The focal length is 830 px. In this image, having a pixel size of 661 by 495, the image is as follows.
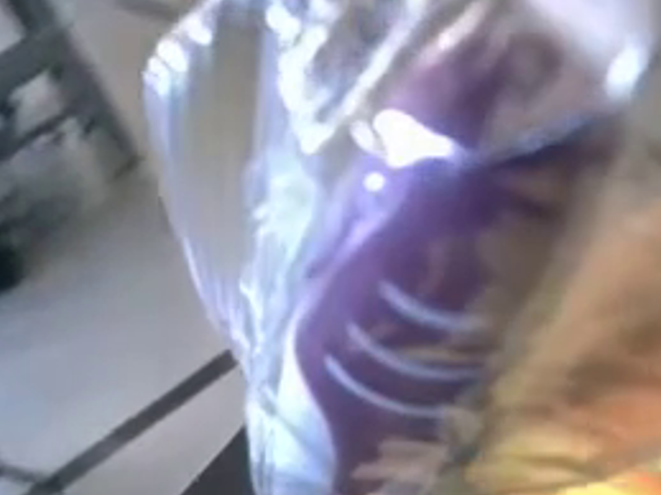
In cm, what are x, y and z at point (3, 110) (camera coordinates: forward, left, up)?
(297.1, 119.5, 49.8)

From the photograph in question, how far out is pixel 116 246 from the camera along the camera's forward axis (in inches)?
101.03

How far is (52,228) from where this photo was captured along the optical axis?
2.85 metres

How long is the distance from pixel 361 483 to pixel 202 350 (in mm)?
1912

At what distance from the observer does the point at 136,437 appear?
1.76 m

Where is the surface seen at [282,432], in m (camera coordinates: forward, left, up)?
(0.069, 0.004, -0.016)

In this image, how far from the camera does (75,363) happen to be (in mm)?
2101

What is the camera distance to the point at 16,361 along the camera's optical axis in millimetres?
2223

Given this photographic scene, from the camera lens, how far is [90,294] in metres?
2.36

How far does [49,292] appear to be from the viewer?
2473 mm

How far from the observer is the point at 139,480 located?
1.65 m

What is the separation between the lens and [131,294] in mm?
2281

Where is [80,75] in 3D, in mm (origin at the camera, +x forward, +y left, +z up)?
(3024, 920, 627)
